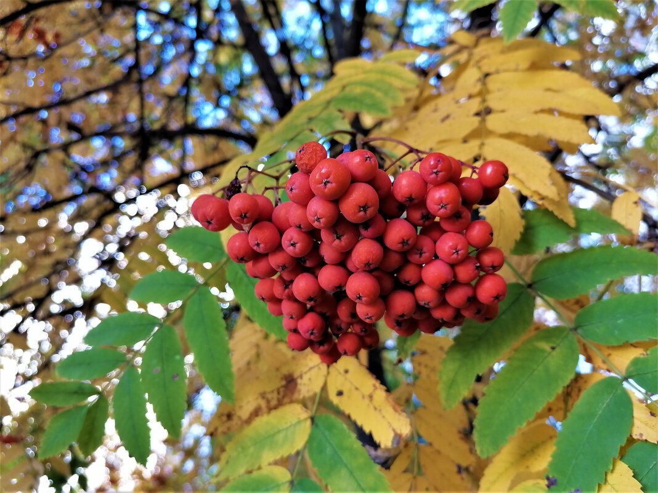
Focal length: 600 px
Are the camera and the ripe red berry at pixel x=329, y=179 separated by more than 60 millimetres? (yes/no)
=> yes
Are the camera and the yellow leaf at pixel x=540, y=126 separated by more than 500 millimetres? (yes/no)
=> no
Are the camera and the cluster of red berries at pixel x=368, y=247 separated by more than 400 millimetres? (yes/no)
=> no
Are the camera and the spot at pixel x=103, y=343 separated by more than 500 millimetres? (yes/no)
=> no
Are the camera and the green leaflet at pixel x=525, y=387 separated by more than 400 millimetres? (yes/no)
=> no
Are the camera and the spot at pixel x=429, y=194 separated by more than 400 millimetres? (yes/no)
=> no
